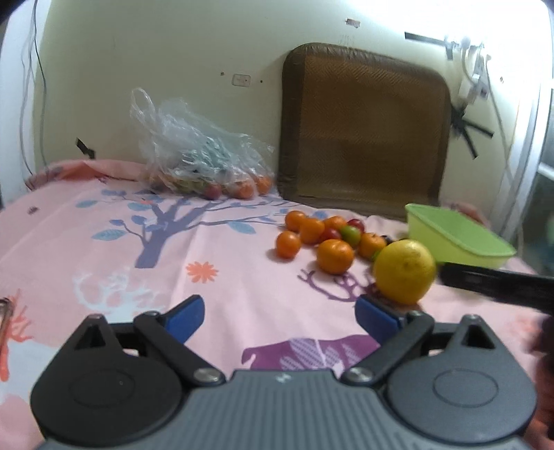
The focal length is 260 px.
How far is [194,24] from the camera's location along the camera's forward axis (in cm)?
33.4

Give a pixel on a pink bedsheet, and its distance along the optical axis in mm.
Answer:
(215,249), 277 mm

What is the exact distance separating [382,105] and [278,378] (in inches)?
20.05

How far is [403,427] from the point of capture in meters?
0.04

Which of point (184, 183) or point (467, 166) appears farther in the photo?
point (467, 166)

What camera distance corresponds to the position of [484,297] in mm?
267

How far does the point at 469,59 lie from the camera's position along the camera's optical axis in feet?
1.18

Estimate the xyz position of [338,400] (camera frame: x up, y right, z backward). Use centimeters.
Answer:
(-3.7, 1.3, -4.9)

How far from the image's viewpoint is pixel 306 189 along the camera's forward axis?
497 millimetres

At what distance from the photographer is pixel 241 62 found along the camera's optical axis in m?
0.39

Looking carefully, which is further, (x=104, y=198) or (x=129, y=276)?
(x=104, y=198)

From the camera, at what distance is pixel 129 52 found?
1.107ft

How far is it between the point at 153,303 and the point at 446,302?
0.30m

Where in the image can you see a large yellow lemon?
(404, 271)

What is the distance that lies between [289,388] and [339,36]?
534 mm

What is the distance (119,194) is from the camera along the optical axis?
0.37 meters

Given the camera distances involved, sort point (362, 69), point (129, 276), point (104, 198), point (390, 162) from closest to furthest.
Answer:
1. point (129, 276)
2. point (104, 198)
3. point (362, 69)
4. point (390, 162)

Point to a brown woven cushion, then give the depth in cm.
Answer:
(363,128), 45.0 cm

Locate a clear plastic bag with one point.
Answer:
(194, 152)

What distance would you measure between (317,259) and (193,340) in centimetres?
14.9

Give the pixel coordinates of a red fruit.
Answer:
[356, 225]

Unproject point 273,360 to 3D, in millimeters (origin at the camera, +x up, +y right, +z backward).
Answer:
(-87, -7, -167)
